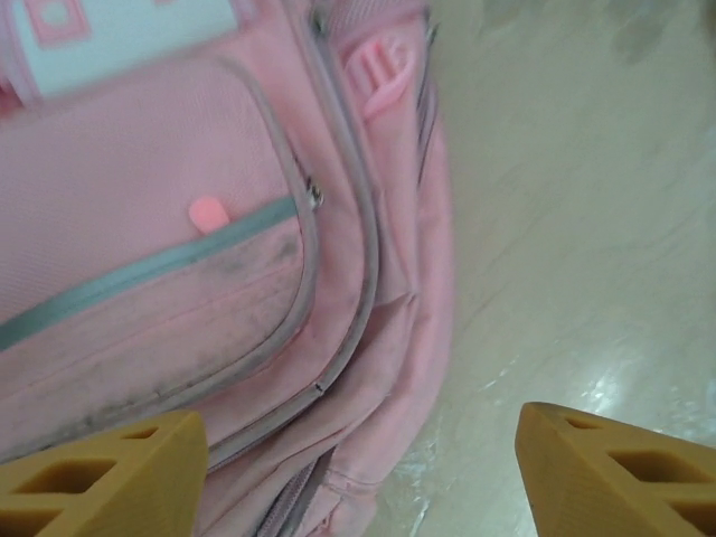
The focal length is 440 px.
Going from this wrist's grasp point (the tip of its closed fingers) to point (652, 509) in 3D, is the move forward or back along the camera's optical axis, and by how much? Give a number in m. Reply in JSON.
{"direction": "back", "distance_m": 0.038}

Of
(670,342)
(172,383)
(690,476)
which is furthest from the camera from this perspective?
(670,342)

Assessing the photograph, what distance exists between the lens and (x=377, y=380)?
7.00 inches

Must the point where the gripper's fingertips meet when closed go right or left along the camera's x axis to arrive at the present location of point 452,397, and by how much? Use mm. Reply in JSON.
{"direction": "right", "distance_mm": 51}

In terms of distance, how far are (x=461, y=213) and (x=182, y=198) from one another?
5.86 inches

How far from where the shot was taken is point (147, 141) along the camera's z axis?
0.188 metres

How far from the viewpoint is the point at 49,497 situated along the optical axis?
0.060 metres

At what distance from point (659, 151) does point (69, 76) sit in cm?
31.1

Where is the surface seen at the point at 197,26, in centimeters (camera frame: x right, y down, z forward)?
(-7.2, -11.2, 20.0)

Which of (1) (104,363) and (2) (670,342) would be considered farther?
(2) (670,342)

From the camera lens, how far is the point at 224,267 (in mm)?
176

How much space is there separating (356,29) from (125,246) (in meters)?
0.144

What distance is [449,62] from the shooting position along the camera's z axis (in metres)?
0.266

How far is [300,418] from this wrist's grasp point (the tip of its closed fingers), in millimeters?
90

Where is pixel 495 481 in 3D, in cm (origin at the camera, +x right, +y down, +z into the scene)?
(7.4, 11.2, 22.9)

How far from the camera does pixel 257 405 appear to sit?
171mm

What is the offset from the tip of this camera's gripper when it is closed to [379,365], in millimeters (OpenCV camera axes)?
(9, 5, 86)

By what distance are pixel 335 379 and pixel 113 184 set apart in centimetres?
12.5

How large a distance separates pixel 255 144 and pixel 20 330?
121mm

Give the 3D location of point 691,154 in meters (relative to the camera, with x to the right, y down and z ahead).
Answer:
(0.194, -0.065, 0.250)

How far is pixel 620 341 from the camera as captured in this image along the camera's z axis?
23.5 centimetres

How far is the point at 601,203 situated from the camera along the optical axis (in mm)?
247

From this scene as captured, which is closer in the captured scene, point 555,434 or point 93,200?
point 555,434

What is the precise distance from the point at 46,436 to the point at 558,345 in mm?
242

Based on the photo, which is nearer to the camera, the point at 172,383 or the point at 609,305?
the point at 172,383

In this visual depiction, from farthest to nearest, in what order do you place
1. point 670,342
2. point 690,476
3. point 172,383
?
point 670,342, point 172,383, point 690,476

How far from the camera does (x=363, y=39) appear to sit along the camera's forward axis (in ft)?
0.675
